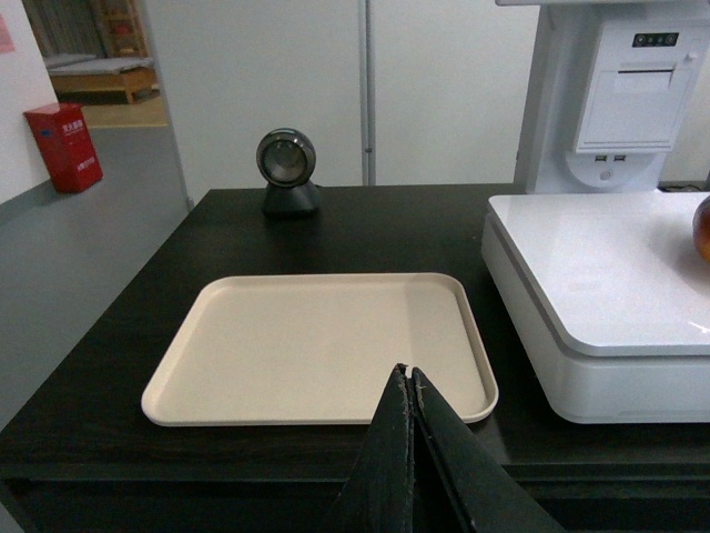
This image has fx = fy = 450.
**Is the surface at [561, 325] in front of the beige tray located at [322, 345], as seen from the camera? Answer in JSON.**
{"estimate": true}

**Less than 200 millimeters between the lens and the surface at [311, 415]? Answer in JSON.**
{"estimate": false}

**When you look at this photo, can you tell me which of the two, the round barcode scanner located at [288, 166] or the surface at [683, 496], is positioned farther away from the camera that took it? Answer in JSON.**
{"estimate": "round barcode scanner located at [288, 166]"}

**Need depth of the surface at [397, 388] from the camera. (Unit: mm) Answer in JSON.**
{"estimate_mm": 90}

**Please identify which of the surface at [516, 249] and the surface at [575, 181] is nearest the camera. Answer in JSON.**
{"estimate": "surface at [516, 249]"}

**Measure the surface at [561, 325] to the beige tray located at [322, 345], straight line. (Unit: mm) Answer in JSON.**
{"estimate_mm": 227}

